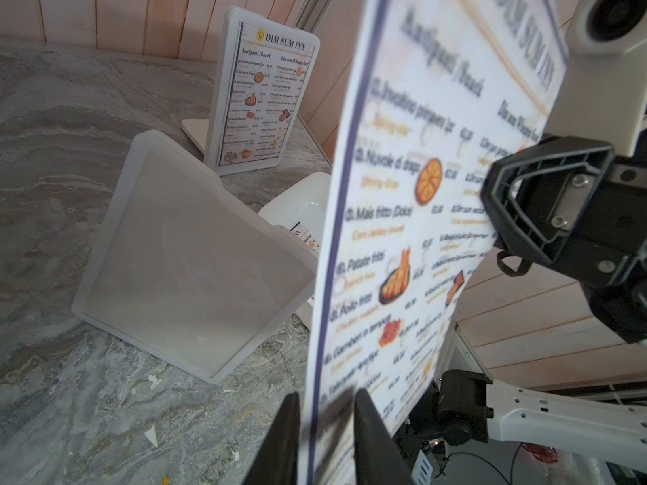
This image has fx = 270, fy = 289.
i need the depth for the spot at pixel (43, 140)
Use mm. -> The camera is 333 mm from the spot at pixel (43, 140).
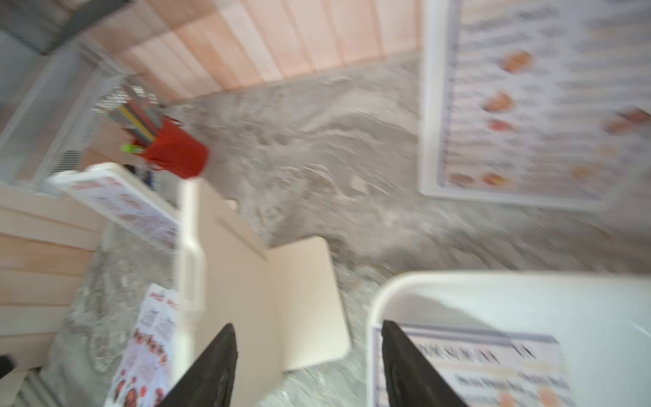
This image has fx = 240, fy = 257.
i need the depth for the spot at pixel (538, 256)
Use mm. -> The camera is 262 mm from the spot at pixel (538, 256).
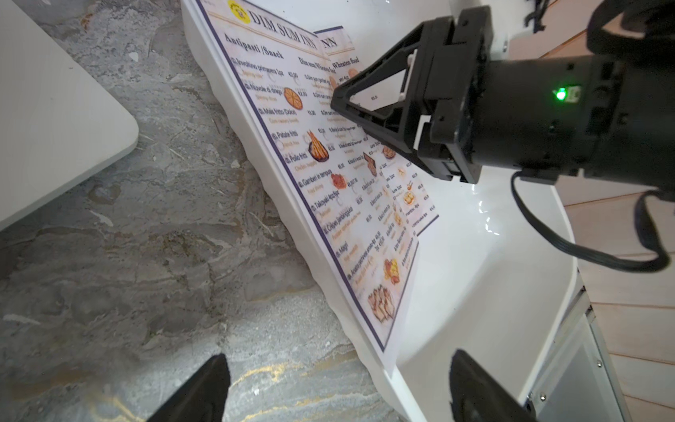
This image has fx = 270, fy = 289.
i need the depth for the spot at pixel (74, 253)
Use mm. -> The camera is 144 mm from the spot at pixel (74, 253).
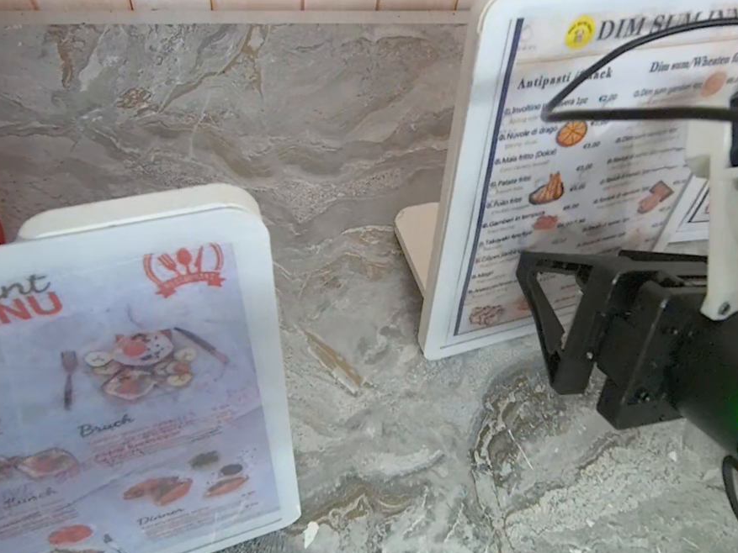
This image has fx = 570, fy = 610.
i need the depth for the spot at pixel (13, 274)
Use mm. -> The camera is 147 mm from the spot at pixel (13, 274).
